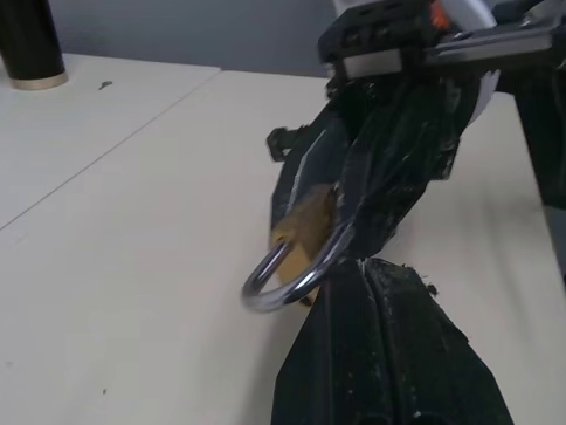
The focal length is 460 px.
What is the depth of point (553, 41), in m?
0.122
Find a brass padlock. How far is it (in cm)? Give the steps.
Pixel: (305, 227)
Opposite edges: (287, 216), (320, 248)
Size in pixels = sqrt((320 - 287)**2 + (248 - 216)**2) = 46 px
Actual size ~ 1.1 cm
Depth = focal length * actual size / size in pixels = 460 * 1.1 / 46 = 11.0 cm
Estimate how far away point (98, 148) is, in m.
0.407
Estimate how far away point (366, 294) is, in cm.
7.8
